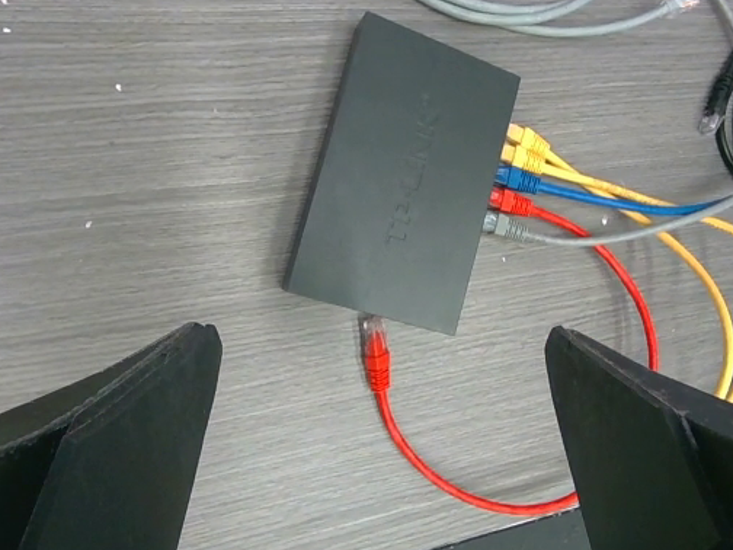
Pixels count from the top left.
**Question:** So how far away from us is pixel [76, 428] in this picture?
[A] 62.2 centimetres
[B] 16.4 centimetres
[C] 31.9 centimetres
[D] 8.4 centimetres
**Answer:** [D]

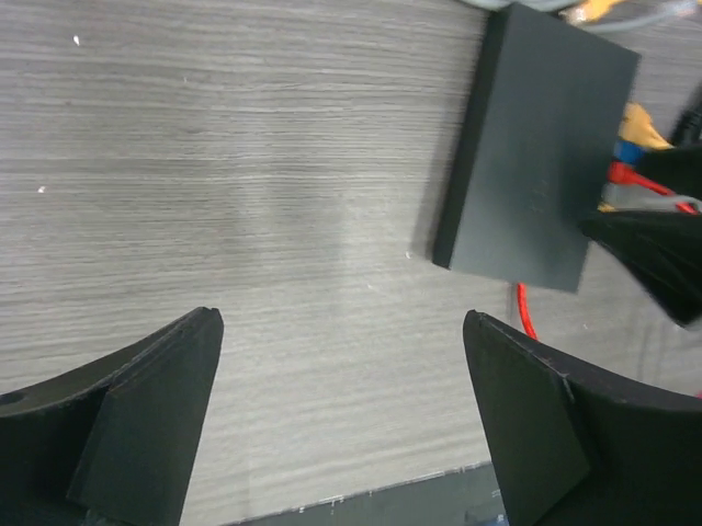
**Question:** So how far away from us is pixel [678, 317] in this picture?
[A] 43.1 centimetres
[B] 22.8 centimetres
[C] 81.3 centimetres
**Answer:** [B]

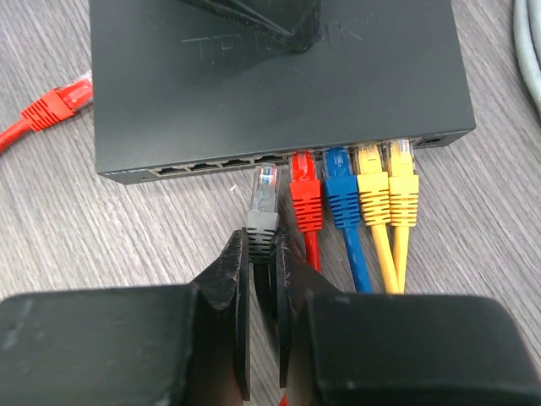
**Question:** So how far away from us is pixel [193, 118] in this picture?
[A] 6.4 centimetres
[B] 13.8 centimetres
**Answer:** [B]

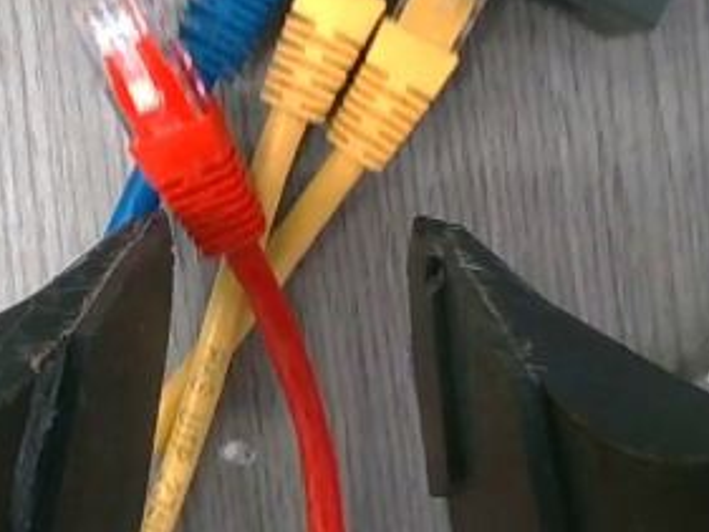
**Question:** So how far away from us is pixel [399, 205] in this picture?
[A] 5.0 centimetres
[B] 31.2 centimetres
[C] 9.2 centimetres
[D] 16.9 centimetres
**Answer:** [D]

